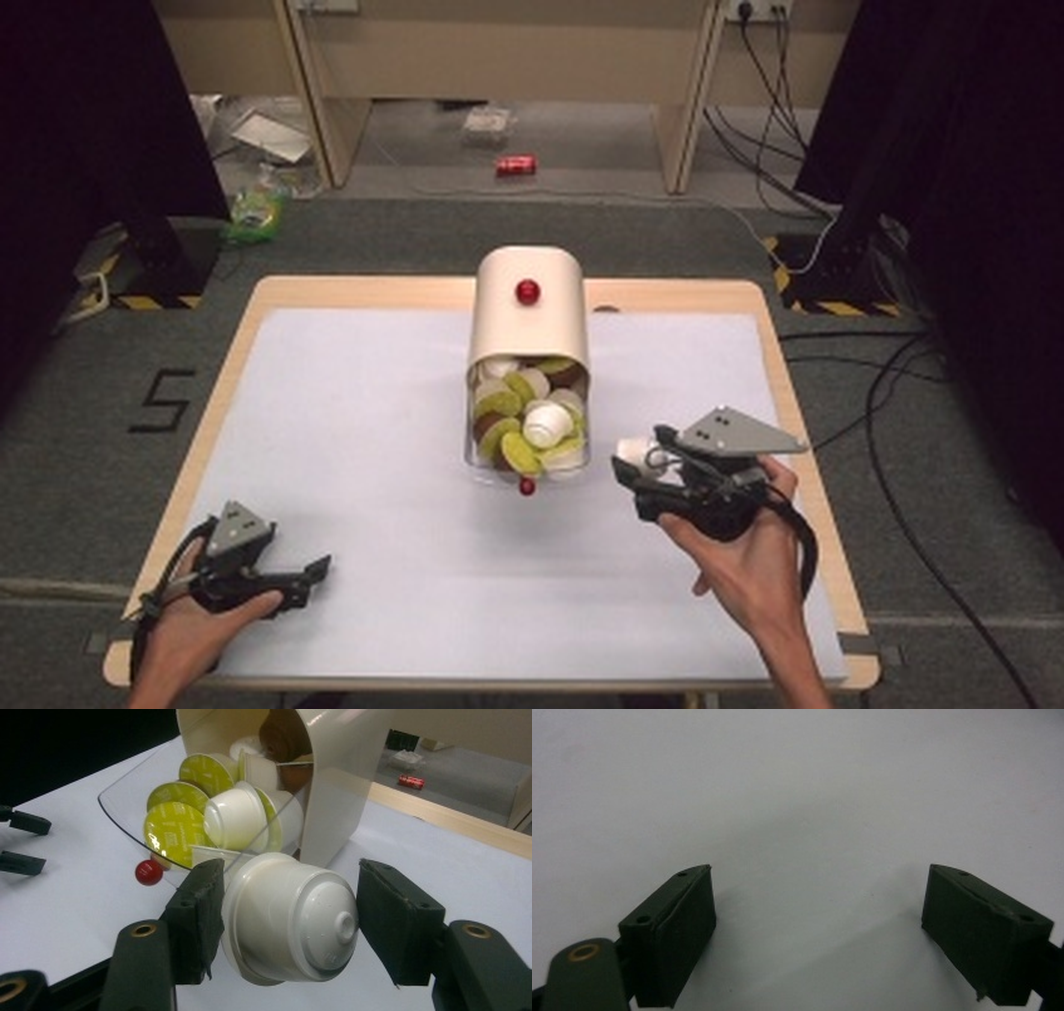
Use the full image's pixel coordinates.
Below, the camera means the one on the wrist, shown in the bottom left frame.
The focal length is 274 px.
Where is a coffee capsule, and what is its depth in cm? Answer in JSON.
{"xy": [289, 919], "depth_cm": 7.5}
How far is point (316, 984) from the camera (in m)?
0.246
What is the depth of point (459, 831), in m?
0.425
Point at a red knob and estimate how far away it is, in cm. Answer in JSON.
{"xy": [148, 873], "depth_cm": 17.4}
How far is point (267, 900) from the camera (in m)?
0.082
